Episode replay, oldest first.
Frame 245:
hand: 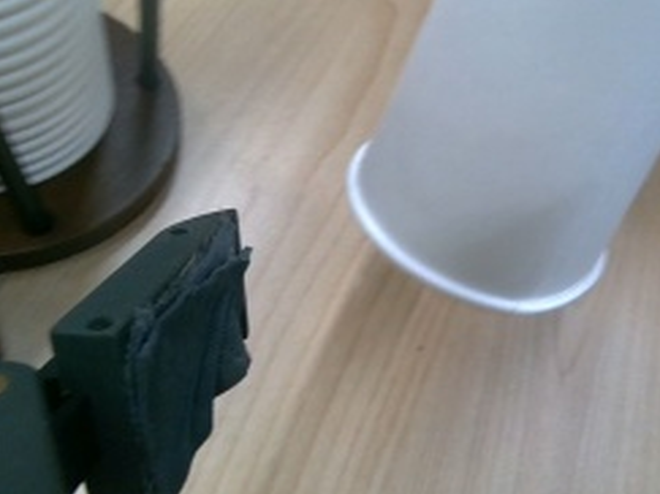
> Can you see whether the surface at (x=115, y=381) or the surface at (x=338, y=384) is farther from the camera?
The surface at (x=338, y=384), it's more distant.
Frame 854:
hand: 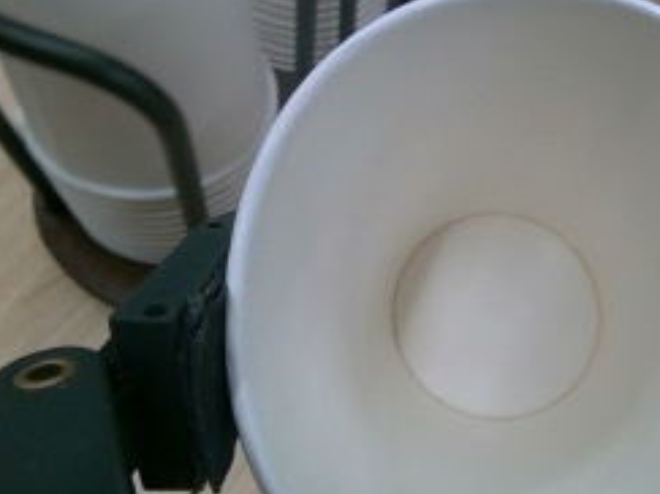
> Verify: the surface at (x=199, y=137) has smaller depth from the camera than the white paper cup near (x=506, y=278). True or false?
false
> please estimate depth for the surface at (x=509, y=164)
10.6 centimeters or so.
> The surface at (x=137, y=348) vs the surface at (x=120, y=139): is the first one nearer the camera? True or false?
true
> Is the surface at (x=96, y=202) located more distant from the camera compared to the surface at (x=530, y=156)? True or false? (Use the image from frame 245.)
true
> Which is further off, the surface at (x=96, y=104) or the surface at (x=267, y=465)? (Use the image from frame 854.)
Farther: the surface at (x=96, y=104)
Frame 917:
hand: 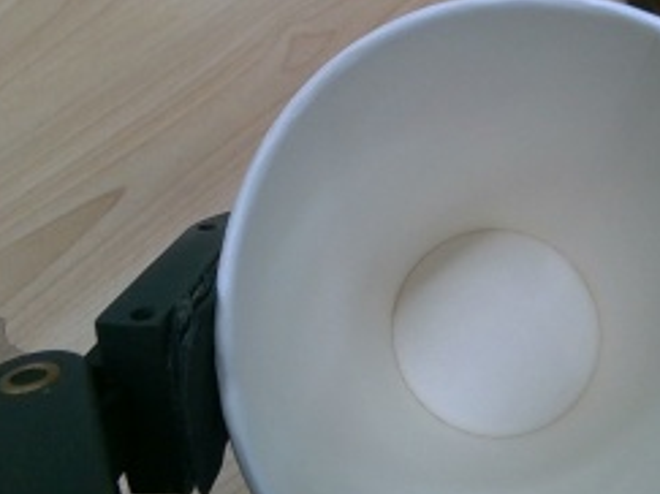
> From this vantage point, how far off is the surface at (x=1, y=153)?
19.9 centimeters.
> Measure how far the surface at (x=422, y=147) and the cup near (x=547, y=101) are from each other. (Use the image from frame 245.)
~3.0 centimeters
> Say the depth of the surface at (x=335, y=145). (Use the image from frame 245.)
Maybe 23.5 centimeters.
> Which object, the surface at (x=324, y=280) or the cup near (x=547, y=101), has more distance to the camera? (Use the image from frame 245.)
The surface at (x=324, y=280) is deeper.
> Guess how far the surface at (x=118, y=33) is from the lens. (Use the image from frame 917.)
20.6 centimeters, roughly.
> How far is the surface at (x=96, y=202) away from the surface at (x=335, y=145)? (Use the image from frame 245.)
Approximately 8.9 centimeters.
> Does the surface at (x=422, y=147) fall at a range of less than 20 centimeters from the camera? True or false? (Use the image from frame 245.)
true
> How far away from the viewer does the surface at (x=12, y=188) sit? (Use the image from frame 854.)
Depth: 24.6 centimeters.
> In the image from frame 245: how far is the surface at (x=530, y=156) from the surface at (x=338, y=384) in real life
Straight line: 10.3 centimeters.
